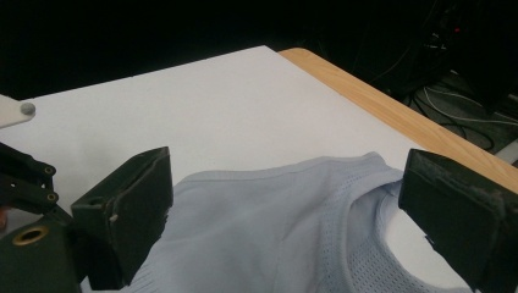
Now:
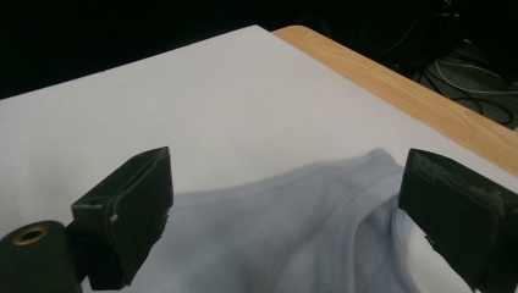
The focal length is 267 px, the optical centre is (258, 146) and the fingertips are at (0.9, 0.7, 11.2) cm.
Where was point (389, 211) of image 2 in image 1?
[373, 198]
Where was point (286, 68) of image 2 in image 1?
[290, 84]
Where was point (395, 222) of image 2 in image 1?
[380, 207]
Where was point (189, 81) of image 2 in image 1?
[204, 89]
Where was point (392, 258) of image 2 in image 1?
[375, 233]
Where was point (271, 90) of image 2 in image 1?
[277, 101]
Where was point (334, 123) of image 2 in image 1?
[330, 130]
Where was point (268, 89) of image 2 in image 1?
[274, 100]
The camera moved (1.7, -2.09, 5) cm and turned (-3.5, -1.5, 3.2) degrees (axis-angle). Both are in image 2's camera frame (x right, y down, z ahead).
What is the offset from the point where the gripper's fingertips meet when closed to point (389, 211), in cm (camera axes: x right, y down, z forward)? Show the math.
Match in image 1: (373, 198)
Lens distortion: small
With the camera's turn undone = (373, 198) rotated by (3.5, 1.5, -3.2) degrees = (383, 175)
Shift in y = 175 - 211 = -36 px
Pixels from centre = 175 - 146 = 29 px
Depth = (focal length * move down - pixels from centre * move ahead) / shift = (267 * (-2.09) - 29 * 5) / (-36) = (-558.03 - 145) / (-36) = -703.03 / (-36) = 19.5 cm
Right of the camera = (x - centre x) * depth / focal length = (389 - 258) * 19.5 / 267 = 9.6 cm
Down from the camera = (y - centre y) * depth / focal length = (211 - 146) * 19.5 / 267 = 4.7 cm
Offset = (right, down, depth) - fingertips = (9.6, 4.7, 19.5) - (0.9, 0.7, 11.2) = (8.7, 4.0, 8.3) cm
Between the fingers? no
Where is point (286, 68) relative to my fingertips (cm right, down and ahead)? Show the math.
Match in image 1: (290, 84)
Lens distortion: small
With the camera's turn undone = (290, 84) rotated by (3.5, 1.5, -3.2) degrees = (294, 64)
Shift in x = 294 - 286 = 8 px, too small to triangulate
Depth ~ 35.4 cm
Right of the camera = (x - centre x) * depth / focal length = (286 - 258) * 35.4 / 267 = 3.7 cm
Down from the camera = (y - centre y) * depth / focal length = (68 - 146) * 35.4 / 267 = -10.3 cm
Offset = (right, down, depth) - fingertips = (3.7, -10.3, 35.4) - (0.9, 0.7, 11.2) = (2.8, -11.0, 24.2) cm
Between the fingers? no
